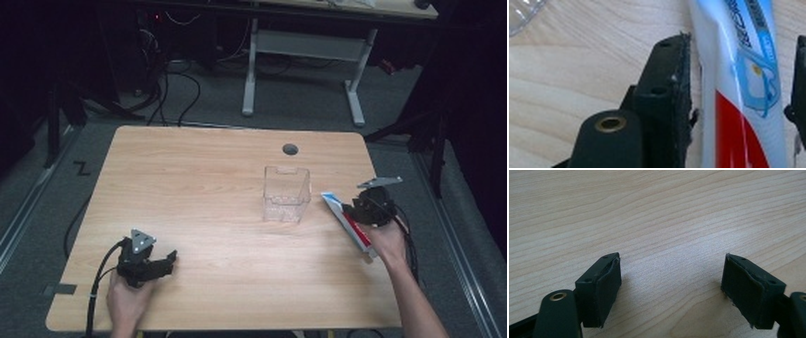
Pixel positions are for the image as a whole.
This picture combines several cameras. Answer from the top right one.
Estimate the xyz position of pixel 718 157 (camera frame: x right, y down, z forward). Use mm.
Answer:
(22, 26, 130)

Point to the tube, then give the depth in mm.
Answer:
(739, 105), 129 mm

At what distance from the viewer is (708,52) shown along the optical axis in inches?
5.74

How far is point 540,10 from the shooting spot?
193 mm

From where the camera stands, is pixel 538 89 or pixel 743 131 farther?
pixel 538 89

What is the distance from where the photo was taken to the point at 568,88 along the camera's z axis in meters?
0.18

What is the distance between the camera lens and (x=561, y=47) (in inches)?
7.34

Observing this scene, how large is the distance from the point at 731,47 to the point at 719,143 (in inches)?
1.41

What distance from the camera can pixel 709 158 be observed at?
0.447ft

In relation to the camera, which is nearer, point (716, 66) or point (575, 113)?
point (716, 66)

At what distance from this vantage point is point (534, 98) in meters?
0.18

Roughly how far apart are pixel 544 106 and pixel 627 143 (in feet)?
0.39

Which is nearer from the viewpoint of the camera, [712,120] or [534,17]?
[712,120]

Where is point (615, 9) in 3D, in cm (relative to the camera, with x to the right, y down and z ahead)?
(-2.1, -3.9, 19.0)

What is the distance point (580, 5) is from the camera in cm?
19.3

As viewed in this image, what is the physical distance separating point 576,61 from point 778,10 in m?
0.10

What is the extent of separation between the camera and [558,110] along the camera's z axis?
0.582 ft

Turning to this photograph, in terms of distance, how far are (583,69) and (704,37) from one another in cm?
6.6
